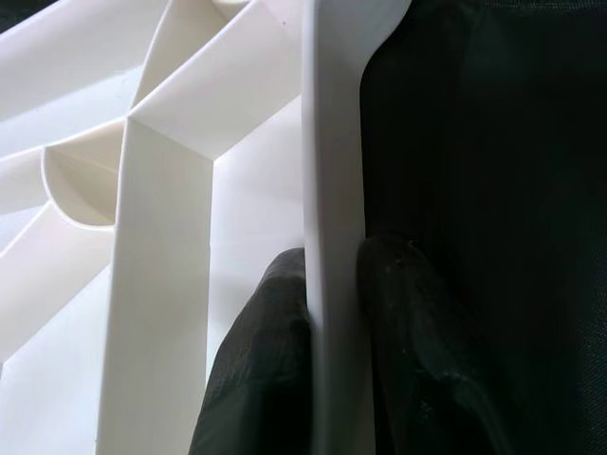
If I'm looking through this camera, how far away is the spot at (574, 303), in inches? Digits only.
3.2
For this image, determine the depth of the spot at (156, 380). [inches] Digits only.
4.1
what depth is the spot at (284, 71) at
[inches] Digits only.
4.6
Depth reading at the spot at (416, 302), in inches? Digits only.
2.6
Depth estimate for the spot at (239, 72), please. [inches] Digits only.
4.5
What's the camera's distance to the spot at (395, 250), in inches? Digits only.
3.2
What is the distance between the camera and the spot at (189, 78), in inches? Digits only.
4.4
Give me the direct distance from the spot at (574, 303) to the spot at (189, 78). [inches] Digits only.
4.4
